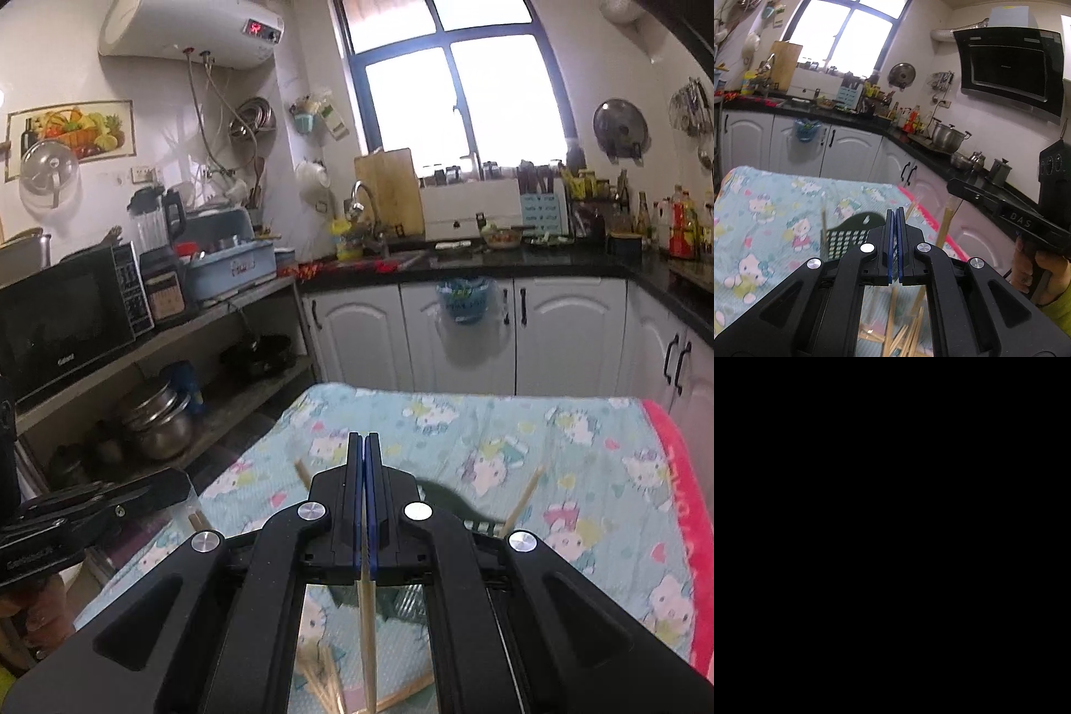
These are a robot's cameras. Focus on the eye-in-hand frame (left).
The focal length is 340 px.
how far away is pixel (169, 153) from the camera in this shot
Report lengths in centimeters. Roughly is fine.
109cm, roughly.
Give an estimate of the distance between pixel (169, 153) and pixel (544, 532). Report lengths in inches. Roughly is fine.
Just about 66in.
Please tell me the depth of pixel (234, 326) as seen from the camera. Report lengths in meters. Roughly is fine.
The depth is 1.51m.
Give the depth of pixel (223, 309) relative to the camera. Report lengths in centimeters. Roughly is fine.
The camera is 101cm from pixel (223, 309).
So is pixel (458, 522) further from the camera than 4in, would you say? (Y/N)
N
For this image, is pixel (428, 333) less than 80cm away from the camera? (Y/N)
N
